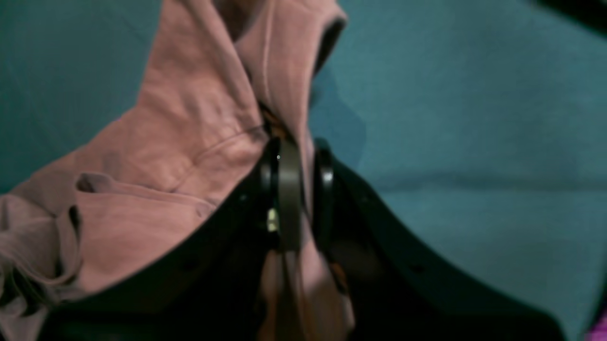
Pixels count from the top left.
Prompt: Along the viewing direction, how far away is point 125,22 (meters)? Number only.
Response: 0.191

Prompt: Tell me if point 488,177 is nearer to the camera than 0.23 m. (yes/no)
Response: yes

